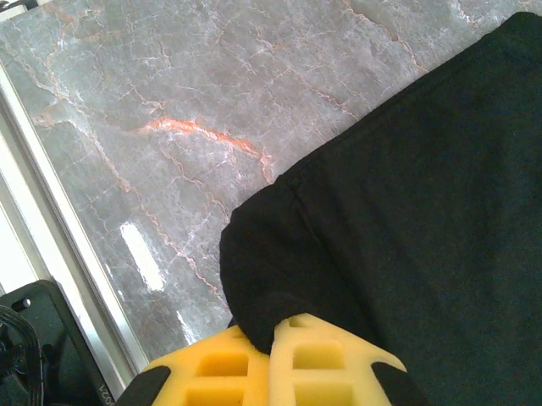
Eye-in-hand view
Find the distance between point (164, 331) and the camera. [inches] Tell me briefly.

Point (164, 331) lies at roughly 8.2 inches from the camera.

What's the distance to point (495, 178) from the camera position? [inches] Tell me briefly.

Point (495, 178) appears at a camera distance of 8.3 inches.

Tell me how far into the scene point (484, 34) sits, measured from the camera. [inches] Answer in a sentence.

The distance from the camera to point (484, 34) comes out to 8.7 inches.

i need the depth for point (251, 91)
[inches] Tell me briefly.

Looking through the camera, point (251, 91) is about 8.4 inches away.

